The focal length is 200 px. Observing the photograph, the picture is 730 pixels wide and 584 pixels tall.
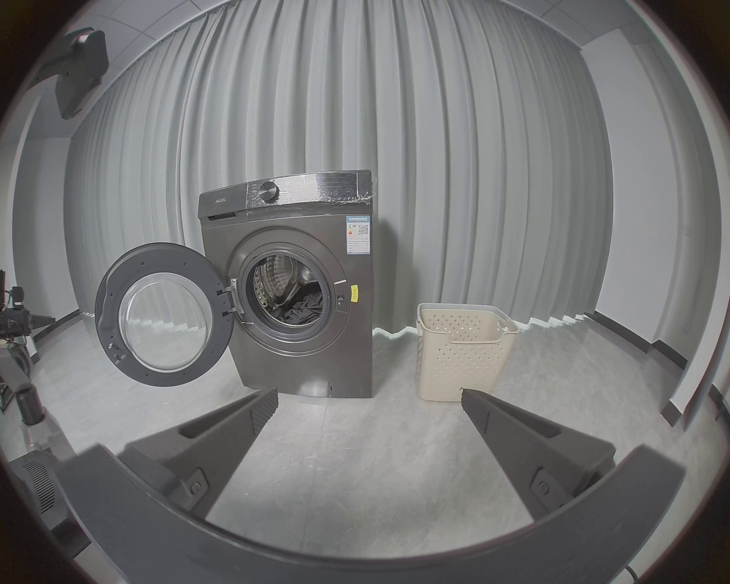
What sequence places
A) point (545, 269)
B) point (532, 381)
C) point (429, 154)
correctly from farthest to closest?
1. point (545, 269)
2. point (429, 154)
3. point (532, 381)

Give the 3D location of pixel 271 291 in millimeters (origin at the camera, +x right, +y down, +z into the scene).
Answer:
(-463, -1, 921)

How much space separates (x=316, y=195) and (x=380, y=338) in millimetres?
944

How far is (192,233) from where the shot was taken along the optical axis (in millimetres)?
1027

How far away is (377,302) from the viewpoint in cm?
121.3

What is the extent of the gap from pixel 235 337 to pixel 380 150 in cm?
115.2

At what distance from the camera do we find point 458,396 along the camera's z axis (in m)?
0.71

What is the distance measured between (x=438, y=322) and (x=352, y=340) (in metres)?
0.43

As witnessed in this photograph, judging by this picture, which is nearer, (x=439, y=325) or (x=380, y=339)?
(x=439, y=325)

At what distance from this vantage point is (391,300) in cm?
119.4

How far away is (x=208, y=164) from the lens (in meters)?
0.90

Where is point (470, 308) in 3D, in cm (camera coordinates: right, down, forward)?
(48.2, 7.8, 84.1)

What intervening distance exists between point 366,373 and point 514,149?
1494mm

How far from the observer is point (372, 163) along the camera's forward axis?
956 millimetres

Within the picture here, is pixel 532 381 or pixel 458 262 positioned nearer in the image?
pixel 532 381

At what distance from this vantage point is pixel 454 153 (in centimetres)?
91.2

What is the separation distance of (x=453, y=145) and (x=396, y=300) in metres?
0.96

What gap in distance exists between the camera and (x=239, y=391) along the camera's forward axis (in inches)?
30.35

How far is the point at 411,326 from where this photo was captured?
4.229 ft

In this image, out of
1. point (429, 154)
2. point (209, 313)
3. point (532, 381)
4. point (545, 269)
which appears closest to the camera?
point (209, 313)

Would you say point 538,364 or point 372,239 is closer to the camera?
point 372,239

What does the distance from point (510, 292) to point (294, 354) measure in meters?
1.36

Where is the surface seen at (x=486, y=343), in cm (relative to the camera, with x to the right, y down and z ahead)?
(43.2, 18.6, 62.4)
